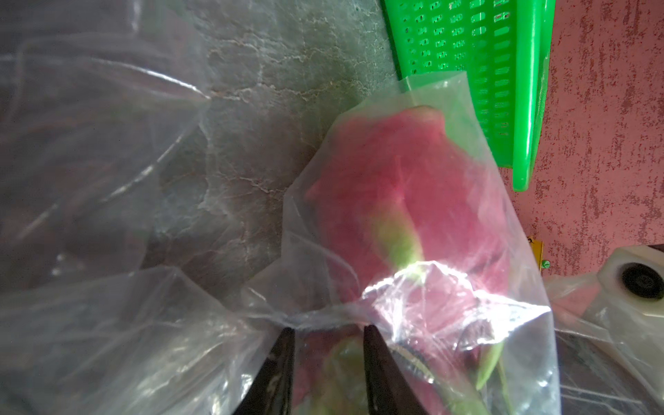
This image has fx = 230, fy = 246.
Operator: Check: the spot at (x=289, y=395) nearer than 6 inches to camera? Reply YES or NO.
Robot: YES
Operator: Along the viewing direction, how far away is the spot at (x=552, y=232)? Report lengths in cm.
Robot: approximately 55.2 centimeters
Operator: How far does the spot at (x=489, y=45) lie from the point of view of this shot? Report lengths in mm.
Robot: approximately 145 millimeters
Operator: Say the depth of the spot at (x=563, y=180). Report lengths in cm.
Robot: approximately 53.0 centimeters
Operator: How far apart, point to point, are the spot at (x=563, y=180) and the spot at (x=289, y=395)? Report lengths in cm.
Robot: approximately 71.9 centimeters
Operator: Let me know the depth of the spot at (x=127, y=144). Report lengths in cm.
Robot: approximately 8.0 centimeters
